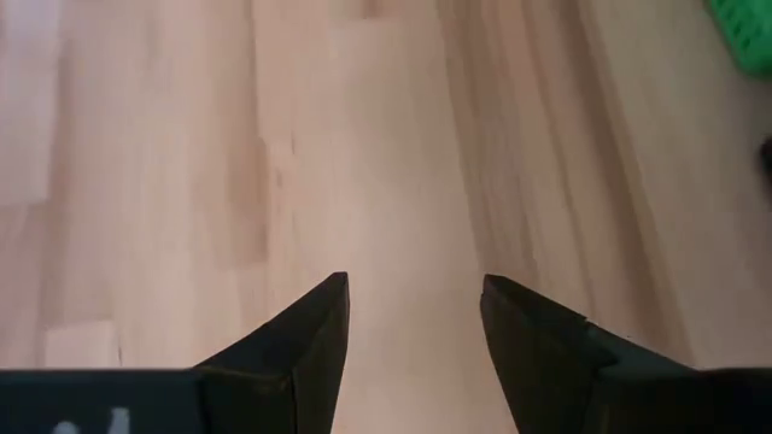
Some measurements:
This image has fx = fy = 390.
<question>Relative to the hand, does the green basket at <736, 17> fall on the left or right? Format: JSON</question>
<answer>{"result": "right"}</answer>
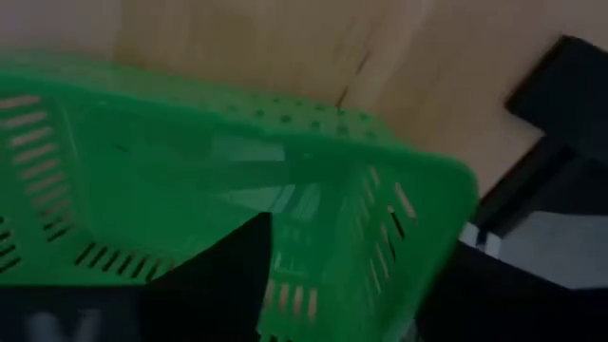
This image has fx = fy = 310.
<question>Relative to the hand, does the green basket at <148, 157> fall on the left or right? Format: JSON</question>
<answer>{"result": "left"}</answer>
